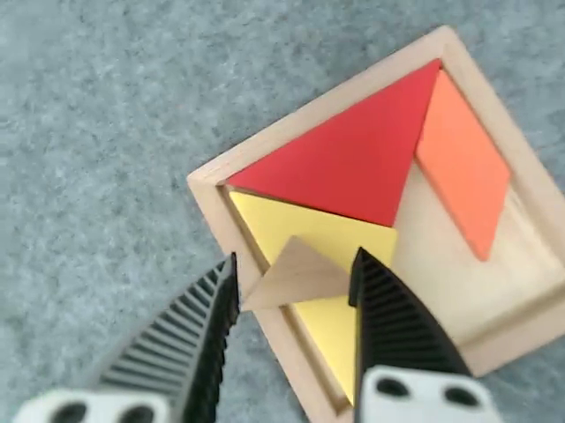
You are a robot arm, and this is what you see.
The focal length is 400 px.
Depth reading at the tray @ [211, 183] in cm? Format: JSON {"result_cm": 17.2}
distance camera the surface at [444, 250]
Use cm. Format: JSON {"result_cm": 16.2}
At which pixel can you see the tan triangle, and how far away, in cm? Format: JSON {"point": [305, 277], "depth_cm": 16.1}
